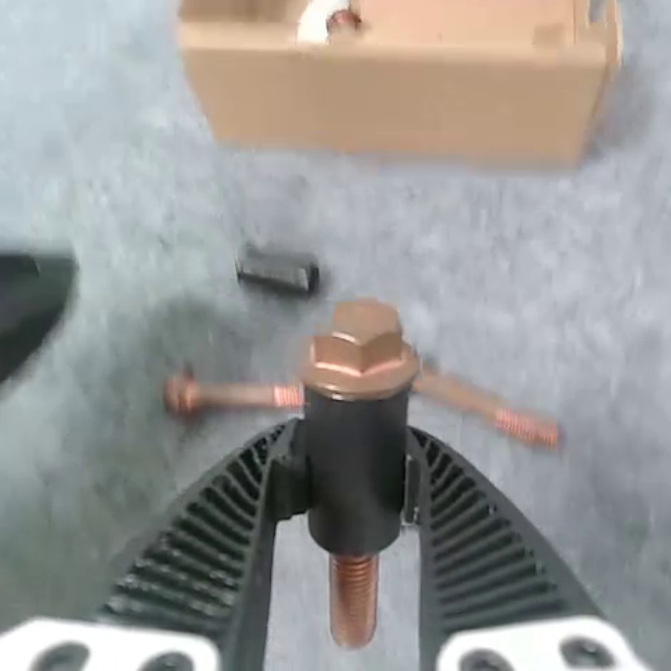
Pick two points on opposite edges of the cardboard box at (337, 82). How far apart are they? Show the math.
Real size ≈ 18.7 cm
Endpoints: (190, 82), (610, 82)
Apparent size = 610 - 190 = 420 px
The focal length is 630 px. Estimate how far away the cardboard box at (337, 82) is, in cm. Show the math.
Distance = focal length × real size / apparent size = 630 × 18.7 / 420 = 28.1 cm
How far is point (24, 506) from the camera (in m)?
0.257
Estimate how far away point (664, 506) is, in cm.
24.6
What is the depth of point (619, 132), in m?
0.325
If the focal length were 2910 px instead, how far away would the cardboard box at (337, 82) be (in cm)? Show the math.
Distance = focal length × real size / apparent size = 2910 × 18.7 / 420 = 129.6 cm
